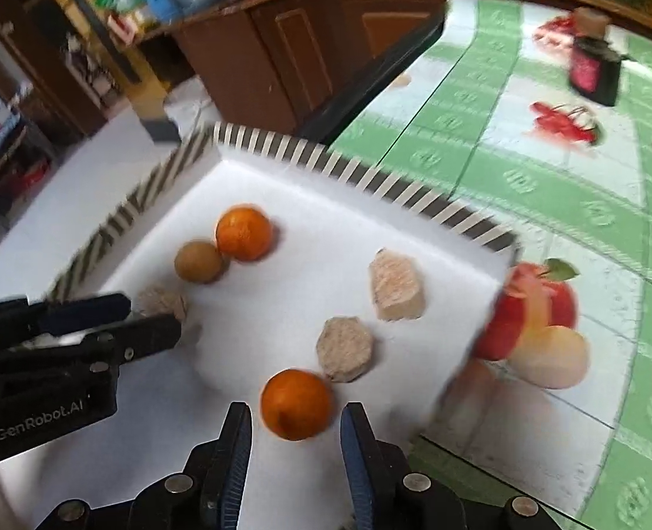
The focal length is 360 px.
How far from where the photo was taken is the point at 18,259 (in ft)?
6.49

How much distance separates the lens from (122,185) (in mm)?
1937

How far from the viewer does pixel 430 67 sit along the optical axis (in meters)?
0.33

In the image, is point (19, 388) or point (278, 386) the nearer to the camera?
point (19, 388)

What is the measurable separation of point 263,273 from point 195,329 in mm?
50

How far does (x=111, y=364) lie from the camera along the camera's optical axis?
11.8cm

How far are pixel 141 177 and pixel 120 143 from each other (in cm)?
80.6

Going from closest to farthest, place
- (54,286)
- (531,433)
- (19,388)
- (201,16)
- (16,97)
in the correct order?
(19,388), (531,433), (54,286), (201,16), (16,97)

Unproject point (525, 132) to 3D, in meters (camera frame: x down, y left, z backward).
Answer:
(-0.111, -0.160, -0.246)

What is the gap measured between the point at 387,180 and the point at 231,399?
0.451 feet

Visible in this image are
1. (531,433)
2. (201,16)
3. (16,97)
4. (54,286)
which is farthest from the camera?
(16,97)

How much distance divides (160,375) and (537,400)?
19.8 centimetres

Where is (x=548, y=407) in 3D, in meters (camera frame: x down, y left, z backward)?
(0.061, -0.106, -0.137)

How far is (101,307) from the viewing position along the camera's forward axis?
0.17m

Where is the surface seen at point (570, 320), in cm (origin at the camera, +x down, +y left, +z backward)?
(2.3, -12.9, -15.7)

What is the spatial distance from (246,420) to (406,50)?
1.360ft

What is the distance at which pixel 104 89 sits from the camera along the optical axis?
131.00 inches

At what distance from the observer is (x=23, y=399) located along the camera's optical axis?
0.07m

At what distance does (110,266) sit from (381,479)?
0.760 feet

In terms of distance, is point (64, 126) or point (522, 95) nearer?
point (522, 95)

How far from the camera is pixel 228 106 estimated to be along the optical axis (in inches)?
57.96

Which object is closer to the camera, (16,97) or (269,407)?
(269,407)

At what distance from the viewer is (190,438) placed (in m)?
0.16
